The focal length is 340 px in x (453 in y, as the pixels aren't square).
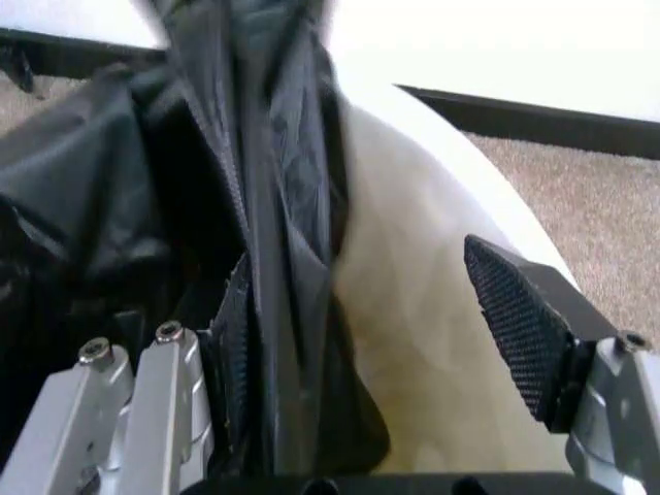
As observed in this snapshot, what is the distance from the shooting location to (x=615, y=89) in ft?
1.448

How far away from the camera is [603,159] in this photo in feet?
1.689

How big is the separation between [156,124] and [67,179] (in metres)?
0.039

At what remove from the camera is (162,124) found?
0.495 ft

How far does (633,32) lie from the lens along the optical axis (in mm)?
383

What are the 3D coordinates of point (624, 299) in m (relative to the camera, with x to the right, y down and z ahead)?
(0.399, 0.050, 0.442)

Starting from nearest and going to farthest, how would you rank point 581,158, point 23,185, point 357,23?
point 23,185, point 357,23, point 581,158

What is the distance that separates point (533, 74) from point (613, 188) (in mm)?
201

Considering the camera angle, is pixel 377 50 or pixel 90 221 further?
pixel 377 50

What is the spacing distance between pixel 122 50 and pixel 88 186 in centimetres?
38.1

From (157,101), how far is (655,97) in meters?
0.609

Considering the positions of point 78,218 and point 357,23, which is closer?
point 78,218

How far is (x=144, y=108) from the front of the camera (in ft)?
0.500

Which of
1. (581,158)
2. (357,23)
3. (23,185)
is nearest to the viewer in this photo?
(23,185)

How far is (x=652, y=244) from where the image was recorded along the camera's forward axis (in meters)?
0.470

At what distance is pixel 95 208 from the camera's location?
0.473 ft

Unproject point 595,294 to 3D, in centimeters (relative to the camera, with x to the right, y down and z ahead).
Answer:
(36.0, 4.5, 44.1)

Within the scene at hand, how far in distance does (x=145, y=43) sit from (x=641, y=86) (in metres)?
0.653

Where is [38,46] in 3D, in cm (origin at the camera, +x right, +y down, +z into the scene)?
(-37.7, -19.8, 43.1)

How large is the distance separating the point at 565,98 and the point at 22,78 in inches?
29.09

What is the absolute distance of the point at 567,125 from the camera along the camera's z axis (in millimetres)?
488

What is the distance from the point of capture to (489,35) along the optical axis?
1.299ft

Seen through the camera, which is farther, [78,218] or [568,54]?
[568,54]
